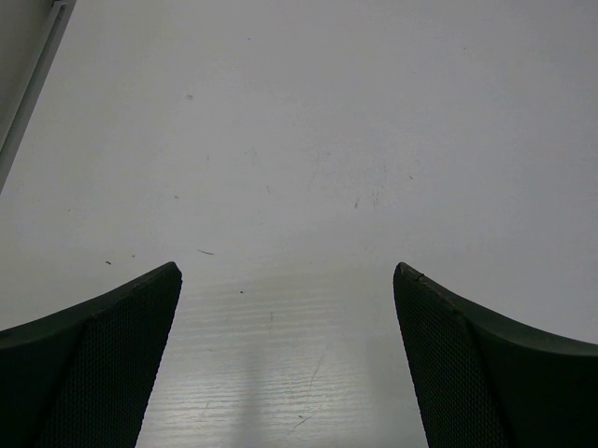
Point 465,369 is at a depth of 3.3 in.
The distance between the camera and point 85,148 comes out to 12.8 in.
The Euclidean distance from point 273,418 to point 298,335 measures 1.9 in.
